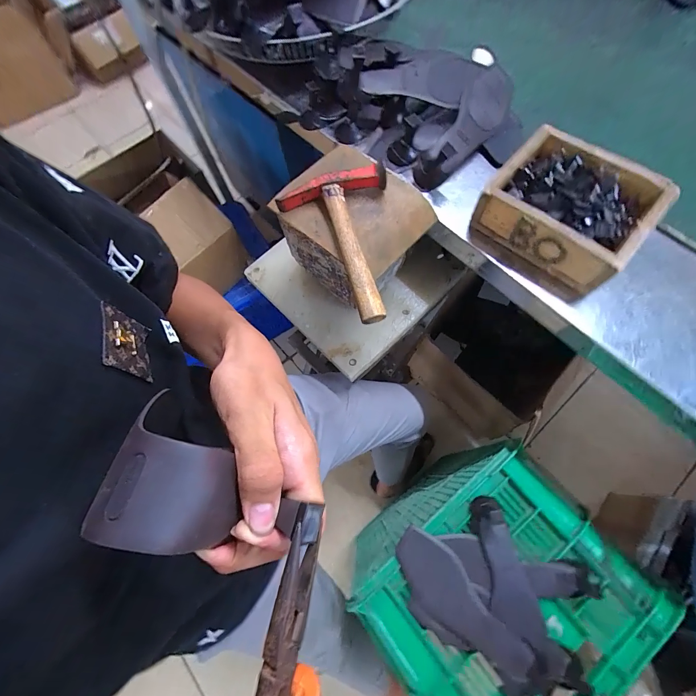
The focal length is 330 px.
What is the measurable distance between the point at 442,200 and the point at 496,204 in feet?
0.33

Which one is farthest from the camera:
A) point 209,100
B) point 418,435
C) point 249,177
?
point 249,177

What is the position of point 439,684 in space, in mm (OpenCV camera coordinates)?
(129, 472, 458)

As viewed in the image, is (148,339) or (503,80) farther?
(503,80)

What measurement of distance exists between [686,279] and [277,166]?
40.79 inches

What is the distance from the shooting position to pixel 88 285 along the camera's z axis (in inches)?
8.82

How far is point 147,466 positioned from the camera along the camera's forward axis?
5.77 inches

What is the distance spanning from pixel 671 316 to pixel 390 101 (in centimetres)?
49.1

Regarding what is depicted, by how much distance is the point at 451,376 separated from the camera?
2.881ft

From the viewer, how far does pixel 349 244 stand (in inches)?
15.52

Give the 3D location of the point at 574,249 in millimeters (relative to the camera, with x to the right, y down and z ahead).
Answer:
(260, -113, 374)

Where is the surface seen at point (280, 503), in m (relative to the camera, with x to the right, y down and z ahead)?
(-0.036, 0.082, 0.173)

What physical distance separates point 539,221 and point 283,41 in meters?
0.47

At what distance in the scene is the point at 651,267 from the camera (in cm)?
40.8

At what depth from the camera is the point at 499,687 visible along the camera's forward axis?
0.45 m

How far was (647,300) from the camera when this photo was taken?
401 millimetres

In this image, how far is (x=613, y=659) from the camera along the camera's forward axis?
1.486 feet

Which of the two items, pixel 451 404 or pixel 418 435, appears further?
pixel 451 404

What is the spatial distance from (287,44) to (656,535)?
129.6 centimetres

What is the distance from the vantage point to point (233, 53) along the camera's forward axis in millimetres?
563

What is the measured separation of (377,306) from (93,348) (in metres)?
0.26

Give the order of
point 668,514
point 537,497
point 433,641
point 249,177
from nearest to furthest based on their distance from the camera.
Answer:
point 433,641
point 537,497
point 668,514
point 249,177

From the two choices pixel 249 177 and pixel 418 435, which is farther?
pixel 249 177
